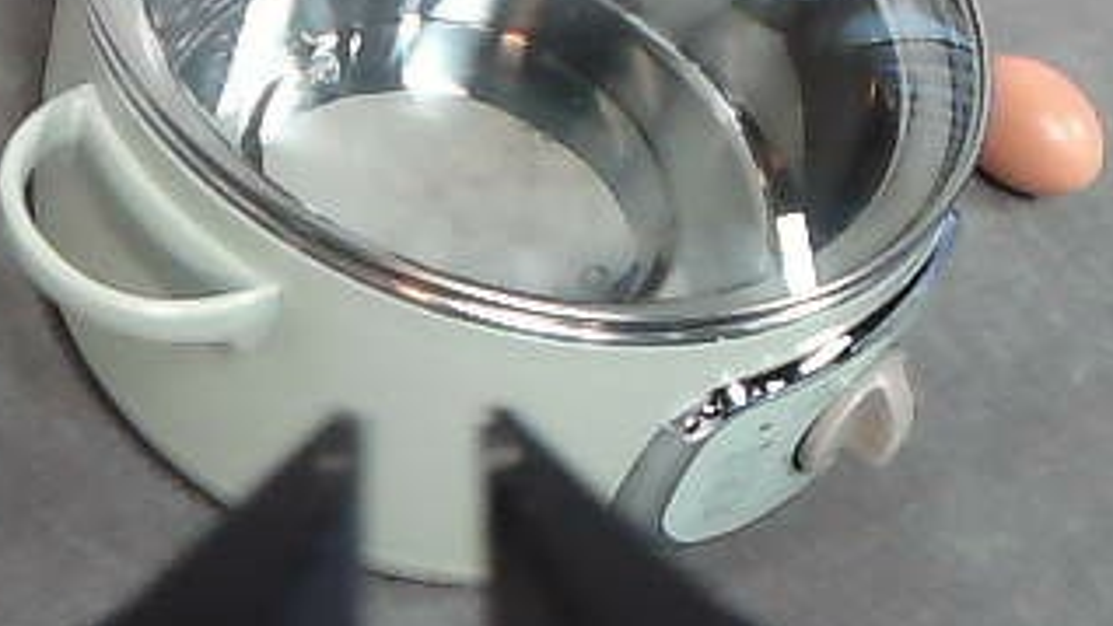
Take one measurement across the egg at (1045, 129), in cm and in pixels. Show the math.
Physical span ≈ 4.8 cm
Endpoints: (1037, 195), (1054, 67)
Span in pixels = √((1054 − 1037)² + (195 − 67)²) = 129 px
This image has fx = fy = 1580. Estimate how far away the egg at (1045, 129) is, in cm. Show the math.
Distance = focal length × physical span / span in pixels = 1580 × 4.8 / 129 = 58.8 cm
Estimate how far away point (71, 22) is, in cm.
37.8
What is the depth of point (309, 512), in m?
0.108
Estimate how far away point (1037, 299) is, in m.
0.557
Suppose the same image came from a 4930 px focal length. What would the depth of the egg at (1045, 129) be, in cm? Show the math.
Distance = focal length × physical span / span in pixels = 4930 × 4.8 / 129 = 183.4 cm
